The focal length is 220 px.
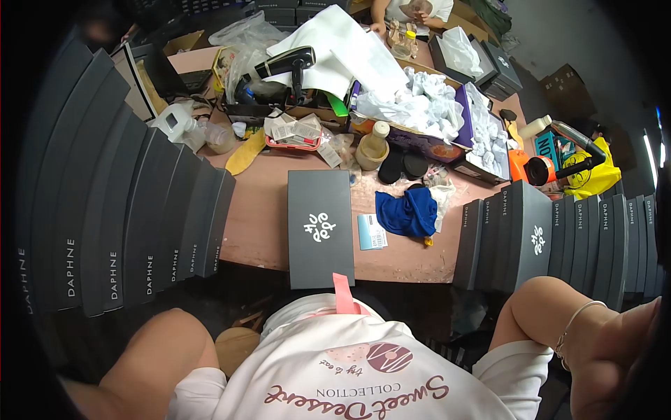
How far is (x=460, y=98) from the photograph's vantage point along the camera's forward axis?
615 mm

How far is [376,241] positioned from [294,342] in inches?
16.38

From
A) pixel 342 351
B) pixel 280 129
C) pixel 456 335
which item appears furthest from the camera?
pixel 456 335

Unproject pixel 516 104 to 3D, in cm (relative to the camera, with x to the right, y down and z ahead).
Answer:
(104.5, -67.3, 85.0)

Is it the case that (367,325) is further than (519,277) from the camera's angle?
No

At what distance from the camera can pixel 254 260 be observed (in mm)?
581

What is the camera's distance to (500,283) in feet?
1.412

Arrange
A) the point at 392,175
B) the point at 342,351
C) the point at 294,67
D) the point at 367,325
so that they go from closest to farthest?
the point at 342,351 → the point at 367,325 → the point at 294,67 → the point at 392,175

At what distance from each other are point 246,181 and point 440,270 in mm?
688

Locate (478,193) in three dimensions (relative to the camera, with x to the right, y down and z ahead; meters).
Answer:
(0.521, -0.084, 0.717)

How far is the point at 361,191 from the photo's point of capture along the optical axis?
648 mm

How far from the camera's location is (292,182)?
20.95 inches

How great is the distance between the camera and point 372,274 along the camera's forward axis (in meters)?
0.617

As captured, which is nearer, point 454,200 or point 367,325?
point 367,325

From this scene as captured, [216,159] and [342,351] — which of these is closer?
[342,351]

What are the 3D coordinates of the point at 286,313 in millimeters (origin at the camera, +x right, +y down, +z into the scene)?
(-121, 206, 406)

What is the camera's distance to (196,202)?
1.578ft

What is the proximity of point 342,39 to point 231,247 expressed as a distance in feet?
2.446

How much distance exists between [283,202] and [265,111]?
28.4 cm

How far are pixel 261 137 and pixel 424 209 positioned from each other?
0.542 m

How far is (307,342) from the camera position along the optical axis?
264mm

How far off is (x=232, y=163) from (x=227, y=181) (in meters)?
0.097

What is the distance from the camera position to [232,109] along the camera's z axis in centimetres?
53.6
